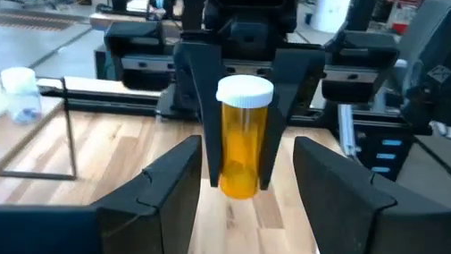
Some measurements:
(1) On the wrist camera, does the arm need to shift up or down to be pointed dead at the orange medicine bottle seen at [244, 96]?
Solution: up
(2) How far in front of the end effector tip, along its axis, is the orange medicine bottle seen at [244, 96]? Round it.
Solution: about 2 cm
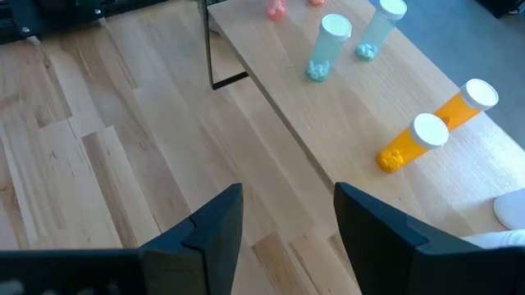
(3) On the wrist camera, does the arm need to shift up or down to be pointed dead at the white cap seen at [480, 95]?
Solution: up
(4) How far in front of the end effector tip, along its axis, is the small orange bottle seen at [425, 135]? Round it.
Solution: about 8 cm
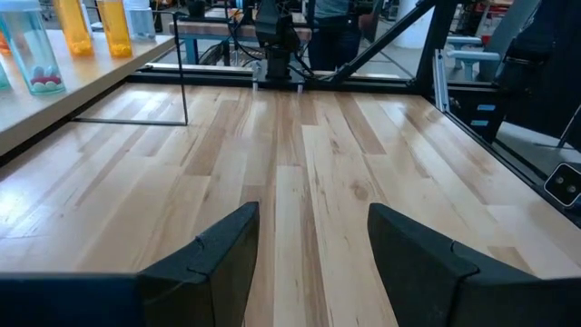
(5) On the wrist camera, does the arm need to shift up or down to be pointed dead at the bottle seen at [21, 19]?
Solution: up
(6) How far in front of the end effector tip, along its axis, is the bottle seen at [21, 19]? Round it.
Solution: about 12 cm
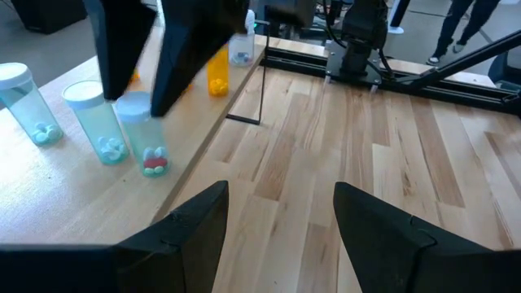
(7) On the wrist camera, does the arm need to shift up or down to be pointed dead at the bottle seen at [82, 94]?
Solution: up
(8) How far in front of the end effector tip, along its axis, is the bottle seen at [82, 94]? Round it.
Solution: about 7 cm
